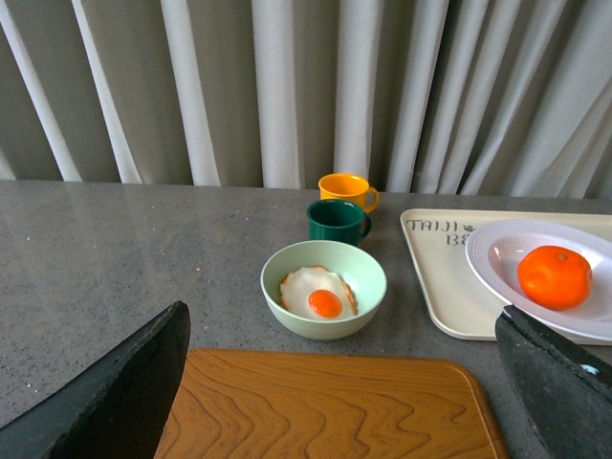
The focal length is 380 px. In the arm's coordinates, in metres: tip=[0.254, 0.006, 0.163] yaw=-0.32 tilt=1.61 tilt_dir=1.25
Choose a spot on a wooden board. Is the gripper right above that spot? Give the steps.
Wooden board: at (245, 404)
Going straight down, the gripper lands: below the picture
Error right in the picture ≈ -0.052 m
Error up in the picture ≈ 0.134 m
Picture right, in the arm's axes = (cos(yaw), sin(yaw)) = (cos(-0.32), sin(-0.32)) = (0.949, -0.315)
Picture up, in the arm's axes = (-sin(yaw), cos(yaw)) = (0.315, 0.949)
Move = error right * picture right + error up * picture up = -0.052 * (0.949, -0.315) + 0.134 * (0.315, 0.949) = (-0.007, 0.144) m
Goal = tip + move = (0.254, 0.006) + (-0.007, 0.144) = (0.247, 0.150) m
Distance to move = sqrt((-0.007)^2 + 0.144^2) = 0.144 m
Lined up (within 0.02 m)? 0.144 >= 0.02, so no
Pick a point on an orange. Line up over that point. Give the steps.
Orange: at (556, 274)
Going straight down, the gripper lands: below the picture
Error right in the picture ≈ 0.265 m
Error up in the picture ≈ 0.257 m
Picture right, in the arm's axes = (cos(yaw), sin(yaw)) = (cos(-0.32), sin(-0.32)) = (0.949, -0.315)
Picture up, in the arm's axes = (-sin(yaw), cos(yaw)) = (0.315, 0.949)
Move = error right * picture right + error up * picture up = 0.265 * (0.949, -0.315) + 0.257 * (0.315, 0.949) = (0.332, 0.160) m
Goal = tip + move = (0.254, 0.006) + (0.332, 0.160) = (0.586, 0.166) m
Distance to move = sqrt(0.332^2 + 0.160^2) = 0.369 m
Already lined up (within 0.02 m)? 0.369 >= 0.02, so no
